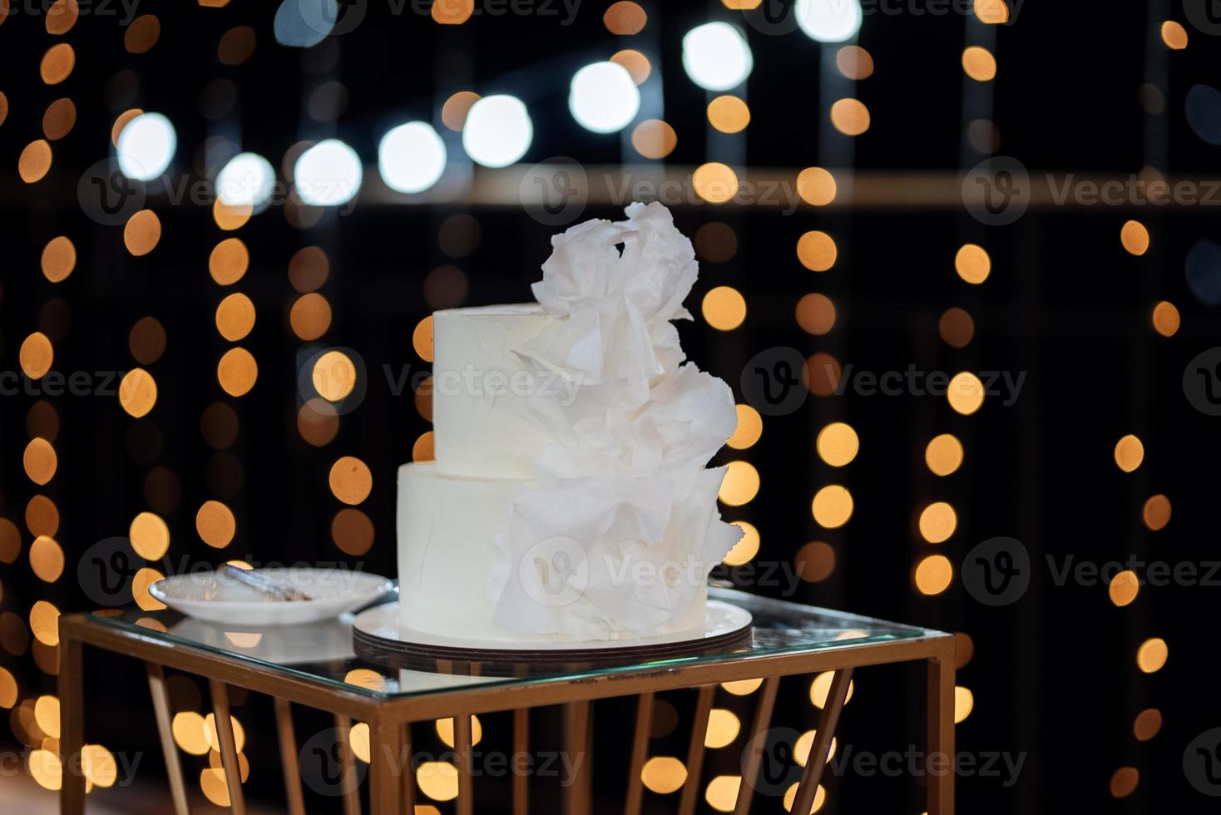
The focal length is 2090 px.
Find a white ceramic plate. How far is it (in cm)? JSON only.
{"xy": [261, 606], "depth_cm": 167.5}
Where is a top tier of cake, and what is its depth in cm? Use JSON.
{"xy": [487, 392], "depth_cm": 162.0}
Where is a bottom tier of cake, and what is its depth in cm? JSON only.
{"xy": [467, 556], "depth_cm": 159.1}
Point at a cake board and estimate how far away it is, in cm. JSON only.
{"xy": [539, 652], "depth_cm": 152.8}
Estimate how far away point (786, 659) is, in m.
1.568
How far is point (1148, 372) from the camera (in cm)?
225.2
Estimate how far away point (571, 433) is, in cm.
158.3
